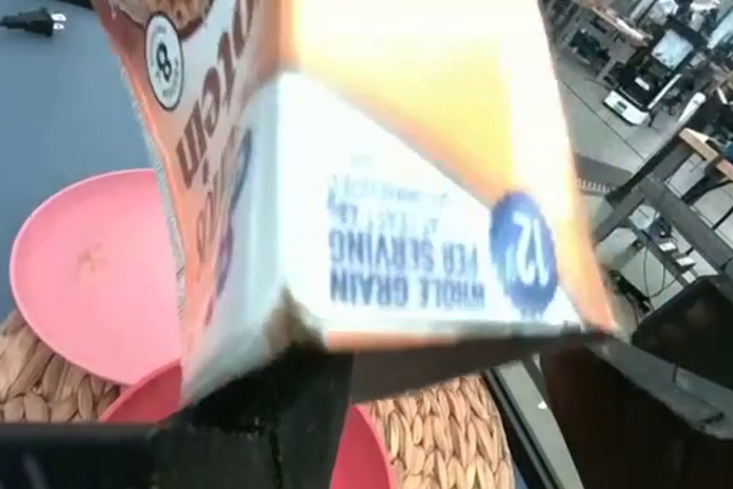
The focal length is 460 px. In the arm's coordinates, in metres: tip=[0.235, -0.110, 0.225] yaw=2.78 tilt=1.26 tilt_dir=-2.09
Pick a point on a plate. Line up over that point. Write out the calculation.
Plate: at (90, 258)
Going straight down, the gripper lands: below the image
Error right in the image ≈ -0.147 m
Error up in the image ≈ 0.163 m
Image right, in the arm's axes = (cos(yaw), sin(yaw)) = (cos(2.78), sin(2.78)) = (-0.935, 0.354)
Image up, in the arm's axes = (-sin(yaw), cos(yaw)) = (-0.354, -0.935)
Move = error right × image right + error up × image up = -0.147 × (-0.935, 0.354) + 0.163 × (-0.354, -0.935) = (0.080, -0.204) m
New position = tip + move = (0.235, -0.110) + (0.080, -0.204) = (0.315, -0.314) m
Length of the move = √(0.080² + (-0.204)²) = 0.219 m
Already lined up (within 0.02 m)? 0.219 ≥ 0.02, so no
